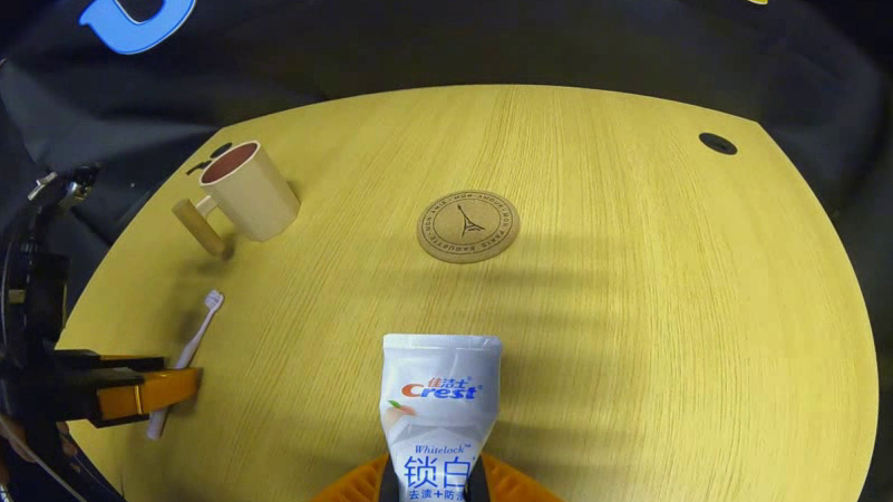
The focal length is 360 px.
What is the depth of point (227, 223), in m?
0.411
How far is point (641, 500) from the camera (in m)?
0.166
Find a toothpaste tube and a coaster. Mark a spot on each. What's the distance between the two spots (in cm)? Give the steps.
Toothpaste tube: pixel (436, 450), depth ≈ 12.5 cm
Coaster: pixel (471, 219), depth ≈ 32.3 cm
Gap across the image ≈ 15.6 cm
Depth gap = 32.3 − 12.5 = 19.8 cm
Straight-line distance = √(gap across the image² + depth gap²) = √(15.6² + 19.8²) = 25.2 cm
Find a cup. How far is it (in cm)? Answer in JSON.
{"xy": [243, 182], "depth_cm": 29.4}
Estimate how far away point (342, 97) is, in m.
0.550
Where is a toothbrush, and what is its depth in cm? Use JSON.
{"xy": [213, 297], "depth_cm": 32.2}
